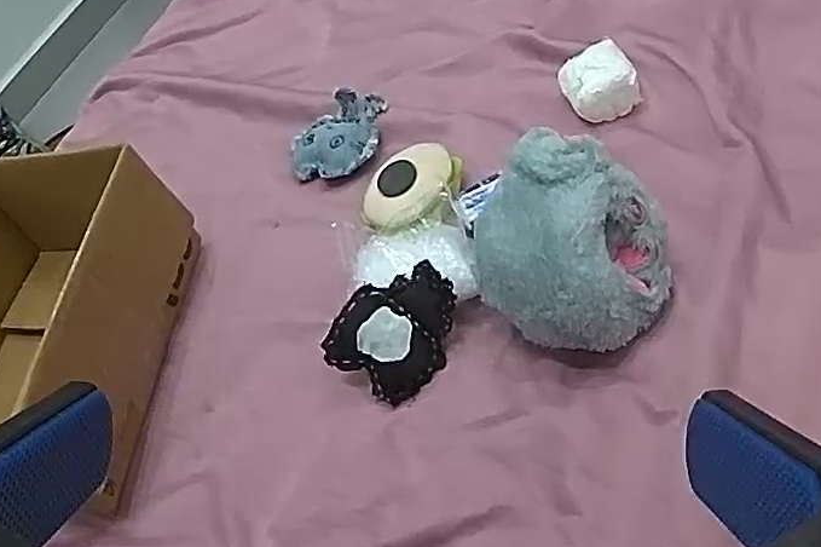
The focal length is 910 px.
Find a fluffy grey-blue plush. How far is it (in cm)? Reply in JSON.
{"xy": [565, 257], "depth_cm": 37.6}
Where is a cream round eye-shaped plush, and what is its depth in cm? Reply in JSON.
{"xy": [410, 184], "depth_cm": 50.3}
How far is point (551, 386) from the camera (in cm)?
40.5
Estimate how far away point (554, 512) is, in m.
0.362
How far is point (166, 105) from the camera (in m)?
0.686
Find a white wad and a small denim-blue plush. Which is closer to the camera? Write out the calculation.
White wad: at (597, 84), depth ≈ 51.0 cm
Small denim-blue plush: at (335, 142), depth ≈ 57.2 cm
Depths: 51.0 < 57.2
Answer: white wad
